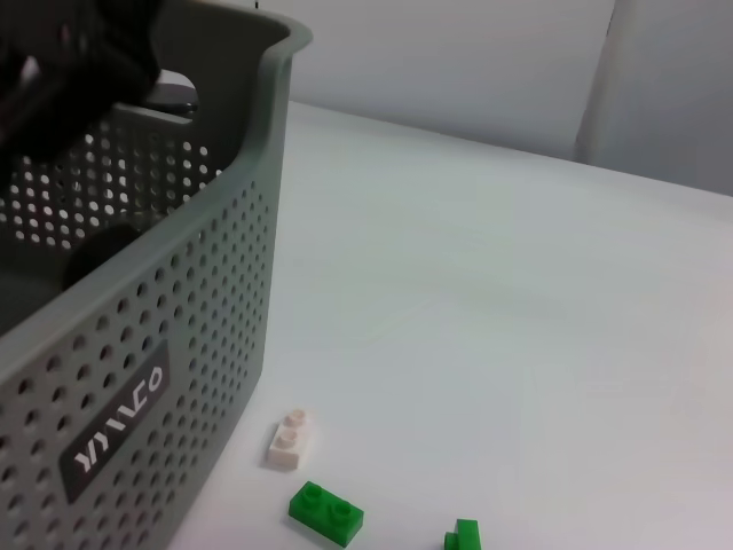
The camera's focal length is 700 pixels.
How much distance separates the camera from the surface at <112, 270>? About 191 millimeters.
I need the actual distance from the surface at <112, 270> to the surface at <464, 490>, not the on-screen one. Around 224 millimeters.
How far from the surface at <368, 61> is the surface at <281, 441>? They're about 565 millimeters apart.
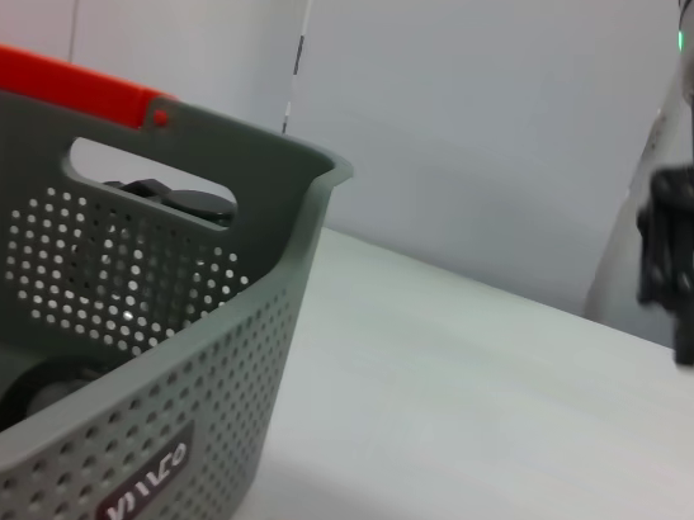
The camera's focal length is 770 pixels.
How much distance separates the camera from the surface at <176, 230>? About 443 millimeters.
I need the actual distance from the surface at <176, 230> to the surface at <50, 253>, not the on-screen one. Around 87 millimeters.
How far from the surface at <406, 343> is the surface at <169, 209>? They're about 286 millimeters apart.
